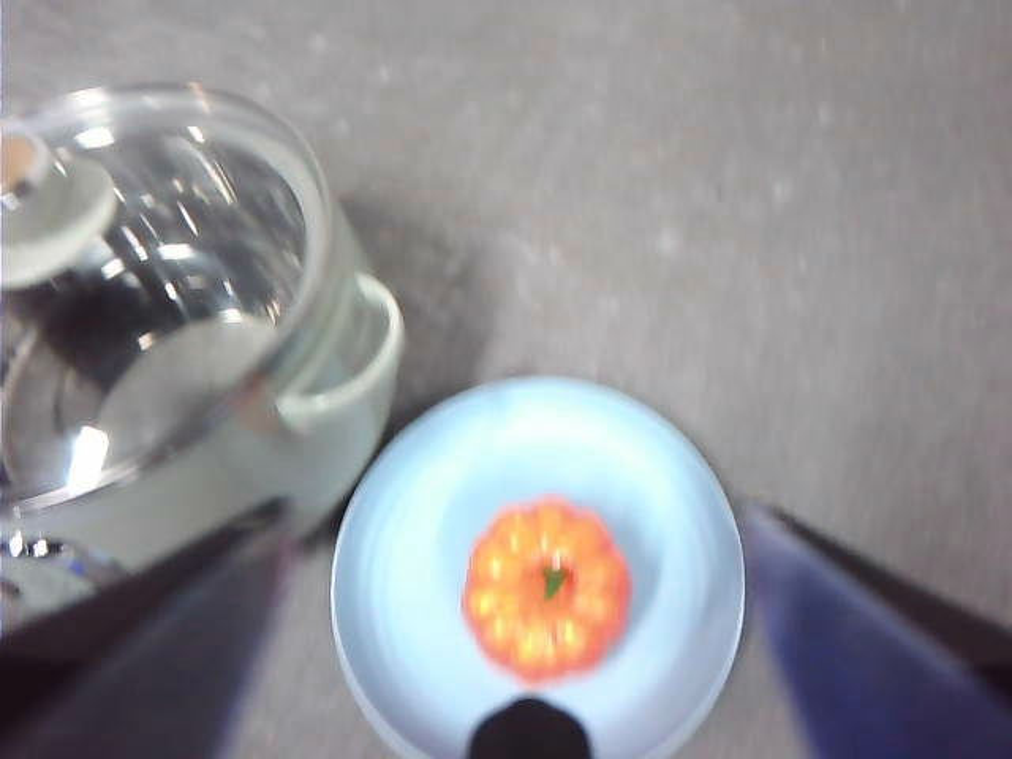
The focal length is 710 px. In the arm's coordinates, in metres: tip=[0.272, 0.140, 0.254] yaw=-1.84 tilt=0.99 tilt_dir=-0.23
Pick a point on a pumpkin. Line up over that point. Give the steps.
Pumpkin: at (546, 590)
Where the gripper would land: (544, 734)
Gap right in the image ≈ 0.003 m
Gap up in the image ≈ 0.046 m
Image right, in the arm's axes = (cos(yaw), sin(yaw)) = (cos(-1.84), sin(-1.84)) = (-0.266, -0.964)
Image up, in the arm's axes = (-sin(yaw), cos(yaw)) = (0.964, -0.266)
Move = gap right * image right + gap up * image up = 0.003 * (-0.266, -0.964) + 0.046 * (0.964, -0.266) = (0.044, -0.015) m
Target = tip + move = (0.272, 0.140) + (0.044, -0.015) = (0.316, 0.125) m
Length of the move = sqrt(0.044^2 + (-0.015)^2) = 0.046 m
Lined up already (within 0.02 m)? 0.046 >= 0.02, so no
